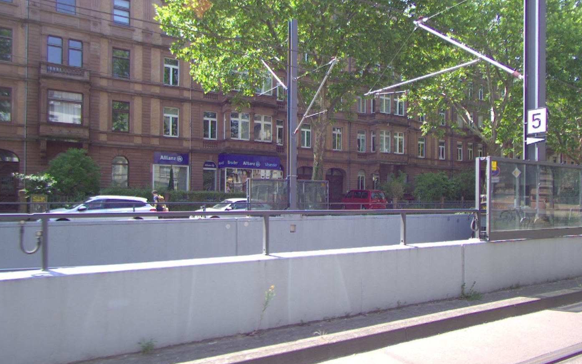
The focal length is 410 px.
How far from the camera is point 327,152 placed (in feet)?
128

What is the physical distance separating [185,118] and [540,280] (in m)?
28.9

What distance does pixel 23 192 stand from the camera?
21.3 meters

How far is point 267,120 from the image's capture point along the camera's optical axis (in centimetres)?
3437

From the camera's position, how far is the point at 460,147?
161ft

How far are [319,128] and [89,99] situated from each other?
16702 millimetres

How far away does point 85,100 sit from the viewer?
27195 mm

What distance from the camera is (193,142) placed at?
3206 centimetres

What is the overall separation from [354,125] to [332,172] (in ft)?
16.5

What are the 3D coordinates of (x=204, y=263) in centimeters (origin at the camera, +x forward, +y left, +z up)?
(1199, 253, -229)

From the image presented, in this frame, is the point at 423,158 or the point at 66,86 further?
the point at 423,158

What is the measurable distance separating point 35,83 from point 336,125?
84.9ft

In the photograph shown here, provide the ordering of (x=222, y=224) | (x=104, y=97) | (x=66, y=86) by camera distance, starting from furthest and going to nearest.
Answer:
(x=104, y=97)
(x=66, y=86)
(x=222, y=224)

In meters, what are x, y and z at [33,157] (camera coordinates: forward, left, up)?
(26.57, 16.64, 1.50)

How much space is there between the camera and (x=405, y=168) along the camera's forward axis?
4406cm

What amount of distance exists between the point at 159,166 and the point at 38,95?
8.98 m

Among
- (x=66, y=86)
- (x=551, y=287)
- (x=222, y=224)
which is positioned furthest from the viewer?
(x=66, y=86)

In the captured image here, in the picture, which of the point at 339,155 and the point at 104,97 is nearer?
the point at 104,97

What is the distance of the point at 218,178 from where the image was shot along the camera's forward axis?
108 feet

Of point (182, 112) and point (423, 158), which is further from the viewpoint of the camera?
point (423, 158)

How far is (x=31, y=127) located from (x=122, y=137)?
555 cm

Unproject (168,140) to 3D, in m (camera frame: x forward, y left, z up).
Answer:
(31.23, 9.30, 3.01)

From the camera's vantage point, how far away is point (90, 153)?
92.8 ft
